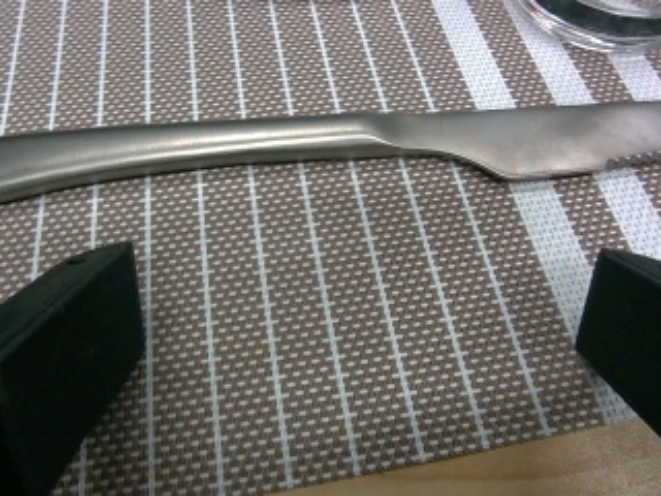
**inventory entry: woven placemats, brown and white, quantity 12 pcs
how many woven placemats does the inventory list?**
the inventory lists 12 pcs of the woven placemats.

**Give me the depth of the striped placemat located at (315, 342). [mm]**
94 mm

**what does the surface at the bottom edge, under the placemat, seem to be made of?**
light wood, by the look of it

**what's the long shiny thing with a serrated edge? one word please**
knife

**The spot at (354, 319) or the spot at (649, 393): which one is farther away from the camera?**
the spot at (354, 319)

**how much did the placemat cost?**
i can't tell the placemat's price from a photo.

